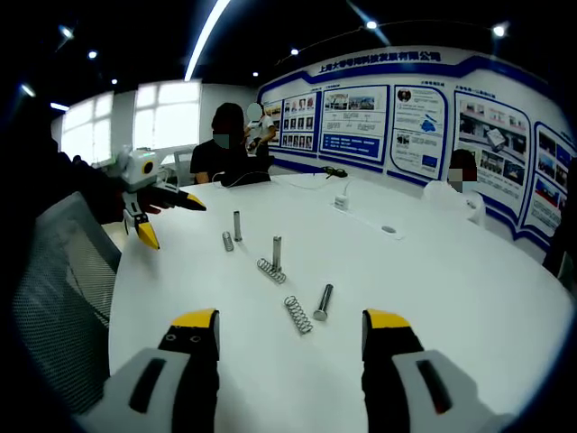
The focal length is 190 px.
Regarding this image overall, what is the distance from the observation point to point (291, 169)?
143.79 inches

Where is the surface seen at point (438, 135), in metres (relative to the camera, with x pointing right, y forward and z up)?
(1.528, 1.377, 0.904)

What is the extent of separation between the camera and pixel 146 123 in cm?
289.3

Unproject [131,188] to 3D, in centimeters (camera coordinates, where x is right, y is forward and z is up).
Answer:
(-27.2, 23.3, 5.9)

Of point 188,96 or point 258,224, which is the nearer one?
point 258,224

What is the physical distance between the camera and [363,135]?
2.172 meters

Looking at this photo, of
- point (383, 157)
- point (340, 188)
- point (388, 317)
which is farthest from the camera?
point (383, 157)

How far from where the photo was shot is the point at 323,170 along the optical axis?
9.726ft

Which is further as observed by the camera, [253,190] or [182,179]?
[182,179]

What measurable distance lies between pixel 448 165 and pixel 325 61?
2.453m

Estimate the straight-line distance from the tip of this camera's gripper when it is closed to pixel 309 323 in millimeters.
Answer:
91

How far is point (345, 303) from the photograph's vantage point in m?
0.229

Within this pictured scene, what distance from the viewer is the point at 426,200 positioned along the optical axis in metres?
0.999

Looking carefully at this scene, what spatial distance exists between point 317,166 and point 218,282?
302.6 centimetres

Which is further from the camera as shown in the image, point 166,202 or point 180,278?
point 166,202

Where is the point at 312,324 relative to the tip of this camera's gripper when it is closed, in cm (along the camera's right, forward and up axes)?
(2.0, 7.2, -5.6)

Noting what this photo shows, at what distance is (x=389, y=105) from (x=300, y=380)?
2509 millimetres

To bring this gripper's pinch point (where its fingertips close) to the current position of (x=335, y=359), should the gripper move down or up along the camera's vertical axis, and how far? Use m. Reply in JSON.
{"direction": "down", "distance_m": 0.077}

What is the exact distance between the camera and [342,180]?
99.0cm

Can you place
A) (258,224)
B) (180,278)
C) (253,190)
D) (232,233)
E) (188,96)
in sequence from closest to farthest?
(180,278), (232,233), (258,224), (253,190), (188,96)

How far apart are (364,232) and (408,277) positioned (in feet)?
0.568

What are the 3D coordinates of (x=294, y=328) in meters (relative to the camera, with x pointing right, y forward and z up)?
(0.003, 0.190, -0.119)

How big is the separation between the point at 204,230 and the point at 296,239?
0.201 m

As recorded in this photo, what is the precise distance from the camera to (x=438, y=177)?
1.519 metres

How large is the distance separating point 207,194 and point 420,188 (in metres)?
2.084

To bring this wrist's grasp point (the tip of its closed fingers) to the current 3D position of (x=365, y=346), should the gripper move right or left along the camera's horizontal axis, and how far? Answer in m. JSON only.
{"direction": "right", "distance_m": 0.034}

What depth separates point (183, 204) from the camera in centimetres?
31.7
